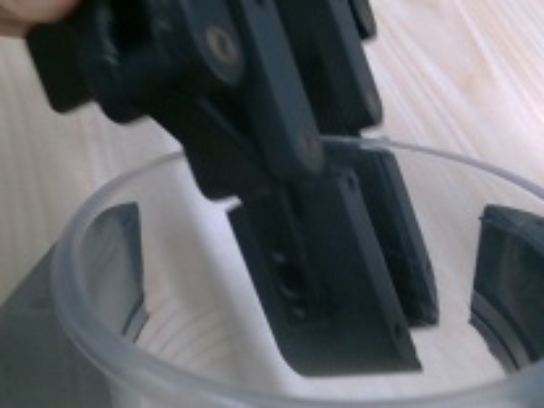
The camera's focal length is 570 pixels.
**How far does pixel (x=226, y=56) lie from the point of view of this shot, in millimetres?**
82 millimetres

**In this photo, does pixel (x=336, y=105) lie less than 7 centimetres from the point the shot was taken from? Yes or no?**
no

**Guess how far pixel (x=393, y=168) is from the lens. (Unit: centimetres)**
9.6 centimetres

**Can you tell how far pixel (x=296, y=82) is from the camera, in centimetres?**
9.5 centimetres

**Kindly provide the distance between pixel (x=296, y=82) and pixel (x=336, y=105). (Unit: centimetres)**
3.0 centimetres

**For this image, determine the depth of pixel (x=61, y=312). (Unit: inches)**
2.9 inches

